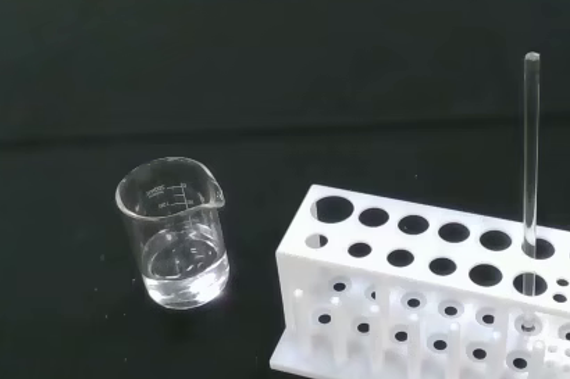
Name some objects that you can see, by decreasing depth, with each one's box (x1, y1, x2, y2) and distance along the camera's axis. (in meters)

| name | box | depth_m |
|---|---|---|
| glass beaker | [115, 157, 229, 310] | 0.654 |
| glass stirring rod | [523, 53, 541, 296] | 0.449 |

